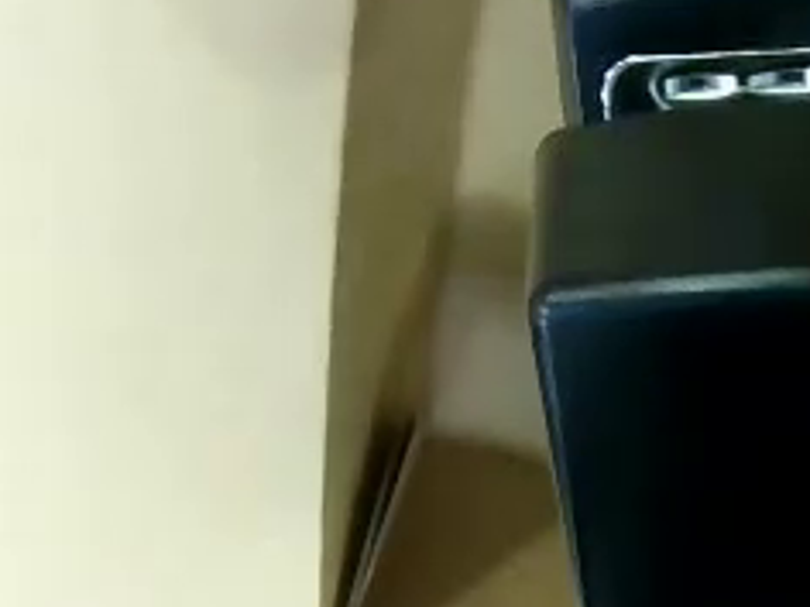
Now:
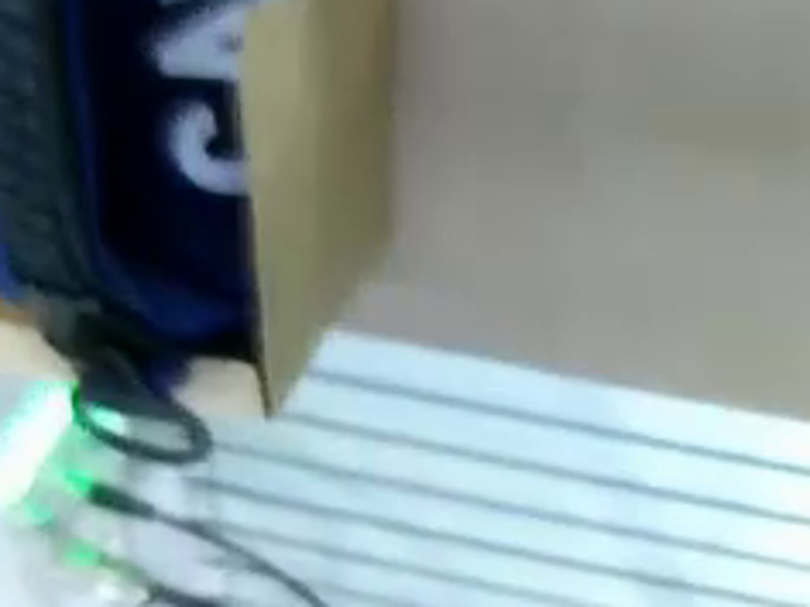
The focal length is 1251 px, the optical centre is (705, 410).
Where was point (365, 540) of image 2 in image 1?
out of view
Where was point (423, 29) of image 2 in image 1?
out of view
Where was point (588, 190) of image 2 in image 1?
out of view
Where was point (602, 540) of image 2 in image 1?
out of view
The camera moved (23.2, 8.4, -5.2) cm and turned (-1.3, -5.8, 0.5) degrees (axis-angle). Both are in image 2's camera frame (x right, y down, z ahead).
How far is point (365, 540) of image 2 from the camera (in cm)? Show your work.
In image 1: out of view, so can't triangulate
Depth ≈ 64.0 cm
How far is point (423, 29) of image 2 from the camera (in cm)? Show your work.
In image 1: out of view, so can't triangulate
Depth ≈ 31.0 cm
